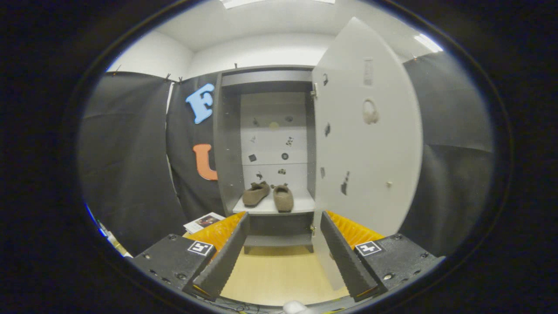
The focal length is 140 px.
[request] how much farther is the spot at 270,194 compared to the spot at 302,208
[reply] approx. 0.143 m
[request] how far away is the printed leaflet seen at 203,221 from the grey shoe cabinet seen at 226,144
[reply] approx. 0.577 m
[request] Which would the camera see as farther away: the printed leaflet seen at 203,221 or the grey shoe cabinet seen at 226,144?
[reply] the printed leaflet
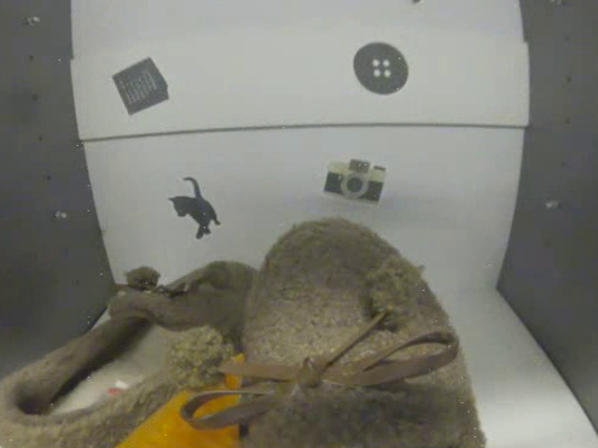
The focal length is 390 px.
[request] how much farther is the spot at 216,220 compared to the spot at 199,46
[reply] approx. 0.061 m
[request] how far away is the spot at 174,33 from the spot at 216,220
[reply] approx. 0.166 m
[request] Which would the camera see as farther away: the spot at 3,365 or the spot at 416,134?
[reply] the spot at 416,134
